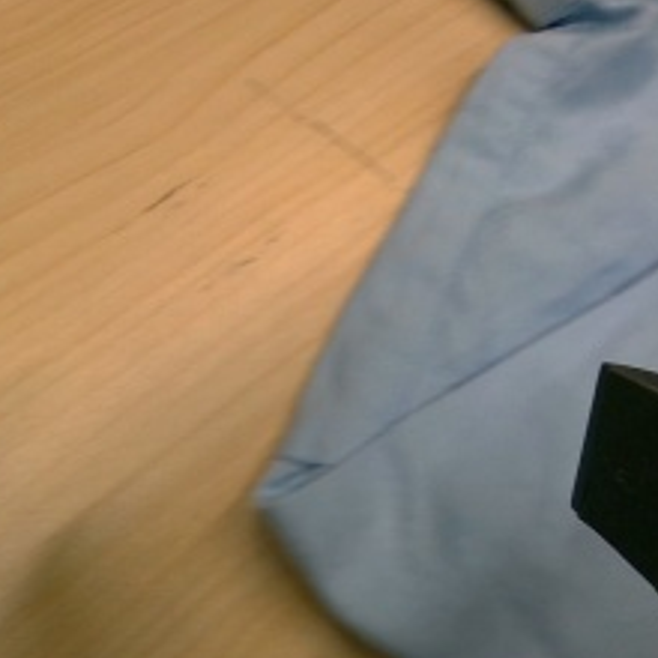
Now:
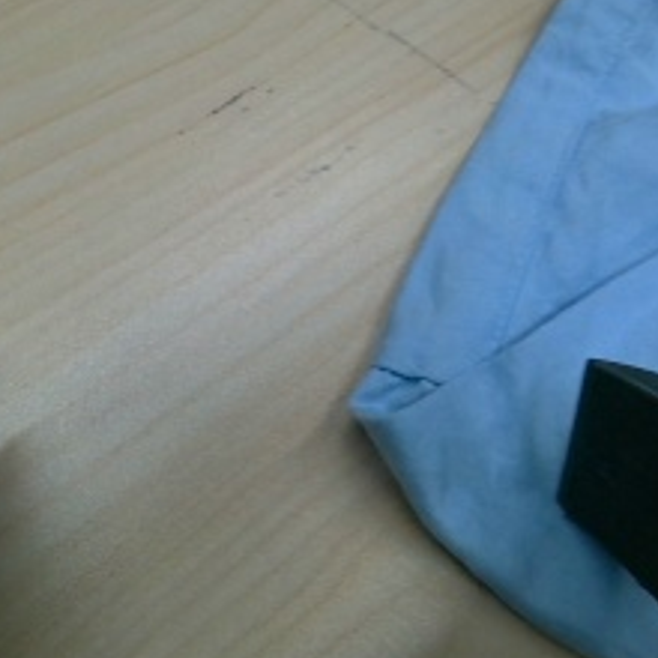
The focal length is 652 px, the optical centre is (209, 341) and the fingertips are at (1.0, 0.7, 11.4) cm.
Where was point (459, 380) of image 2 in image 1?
[351, 462]
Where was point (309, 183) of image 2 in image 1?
[233, 277]
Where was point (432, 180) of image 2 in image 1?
[344, 271]
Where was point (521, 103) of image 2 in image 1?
[431, 191]
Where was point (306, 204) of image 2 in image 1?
[230, 298]
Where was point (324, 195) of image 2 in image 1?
[246, 288]
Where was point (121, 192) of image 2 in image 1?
[62, 291]
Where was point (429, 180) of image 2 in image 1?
[342, 271]
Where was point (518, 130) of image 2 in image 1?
[425, 219]
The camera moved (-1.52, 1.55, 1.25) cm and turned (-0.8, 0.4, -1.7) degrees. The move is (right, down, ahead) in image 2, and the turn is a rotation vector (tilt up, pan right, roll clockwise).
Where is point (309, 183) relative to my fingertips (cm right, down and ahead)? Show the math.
In image 1: (233, 277)
Lens distortion: small
With the camera's turn undone = (233, 277) rotated by (0.8, -0.4, 1.7) degrees = (231, 268)
Disparity in y = 268 − 183 = 85 px
Pixels from centre = 268 − 341 = -73 px
Depth = (focal length × move down − pixels from centre × move ahead) / disparity = (652 × 1.55 − (-73) × 1.25) / 85 = (1010.6 − (-91.25)) / 85 = 1101.85 / 85 = 13.0 cm
Right of the camera = (x − centre x) × depth / focal length = (309 − 209) × 13.0 / 652 = 2.0 cm
Down from the camera = (y − centre y) × depth / focal length = (183 − 341) × 13.0 / 652 = -3.2 cm
From the fingertips = (right, down, depth) − fingertips = (2.0, -3.2, 13.0) − (1.0, 0.7, 11.4) = (1.0, -3.9, 1.6) cm
If I closed now, would that point be between the fingertips? no
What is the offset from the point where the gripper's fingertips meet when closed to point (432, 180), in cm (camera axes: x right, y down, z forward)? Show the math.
In image 1: (344, 271)
Lens distortion: small
With the camera's turn undone = (344, 271) rotated by (0.8, -0.4, 1.7) degrees = (342, 266)
Disparity in x = 342 − 432 = -90 px
Pixels from centre = 342 − 209 = 133 px
Depth = (focal length × move right − pixels from centre × move ahead) / disparity = (652 × (-1.52) − 133 × 1.25) / (-90) = (-991.04 − 166.25) / (-90) = -1157.29 / (-90) = 12.9 cm
Right of the camera = (x − centre x) × depth / focal length = (432 − 209) × 12.9 / 652 = 4.4 cm
Down from the camera = (y − centre y) × depth / focal length = (180 − 341) × 12.9 / 652 = -3.2 cm
From the fingertips = (right, down, depth) − fingertips = (4.4, -3.2, 12.9) − (1.0, 0.7, 11.4) = (3.4, -3.9, 1.5) cm
If I closed now, would that point be between the fingertips? no
